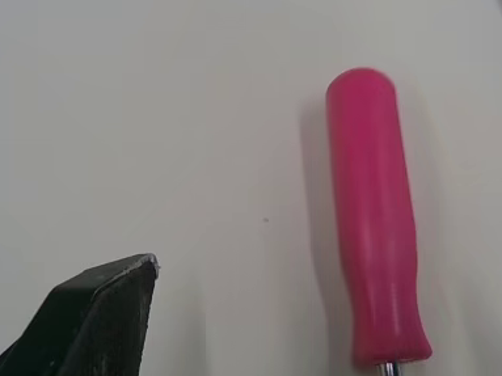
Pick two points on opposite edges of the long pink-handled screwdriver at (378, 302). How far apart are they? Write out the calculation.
Real span ≈ 1.6 cm
Opposite edges: (353, 306), (416, 298)
Span in pixels = sqrt((416 - 353)^2 + (306 - 298)^2) = 64 px
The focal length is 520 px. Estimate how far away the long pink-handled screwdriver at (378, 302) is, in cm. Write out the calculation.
Distance from the camera = focal length * real span / span in pixels = 520 * 1.6 / 64 = 13.0 cm
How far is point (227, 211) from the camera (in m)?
0.15
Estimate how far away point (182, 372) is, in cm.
12.7
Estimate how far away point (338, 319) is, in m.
0.14
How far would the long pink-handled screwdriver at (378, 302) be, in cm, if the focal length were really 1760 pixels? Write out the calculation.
Distance from the camera = focal length * real span / span in pixels = 1760 * 1.6 / 64 = 44.0 cm
